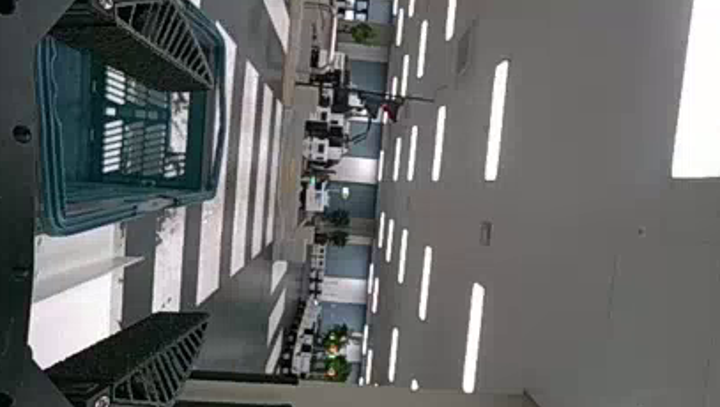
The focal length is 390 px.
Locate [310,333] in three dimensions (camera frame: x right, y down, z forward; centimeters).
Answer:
(-131.5, 344.9, 1015.9)

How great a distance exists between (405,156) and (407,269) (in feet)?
9.638

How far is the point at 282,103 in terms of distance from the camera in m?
6.185

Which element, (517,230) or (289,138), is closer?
(517,230)

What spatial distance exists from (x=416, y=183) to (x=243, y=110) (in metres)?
5.011

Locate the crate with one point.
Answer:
[214,131]

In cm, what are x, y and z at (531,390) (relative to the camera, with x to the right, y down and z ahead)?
(134.6, 146.7, 301.0)

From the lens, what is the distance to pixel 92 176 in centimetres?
46.9

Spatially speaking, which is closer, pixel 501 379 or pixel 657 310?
pixel 657 310

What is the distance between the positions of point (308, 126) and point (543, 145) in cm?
678.0

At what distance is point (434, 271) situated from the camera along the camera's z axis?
620.9 centimetres

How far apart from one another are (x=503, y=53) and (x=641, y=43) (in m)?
2.108

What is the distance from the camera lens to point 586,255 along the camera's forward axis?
8.221ft

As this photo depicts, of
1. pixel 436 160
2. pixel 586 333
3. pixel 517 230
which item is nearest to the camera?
pixel 586 333

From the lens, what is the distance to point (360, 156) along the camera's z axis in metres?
14.645

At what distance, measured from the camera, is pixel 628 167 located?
2199 mm

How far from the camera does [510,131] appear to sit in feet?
12.536

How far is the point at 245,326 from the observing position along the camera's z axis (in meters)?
4.864
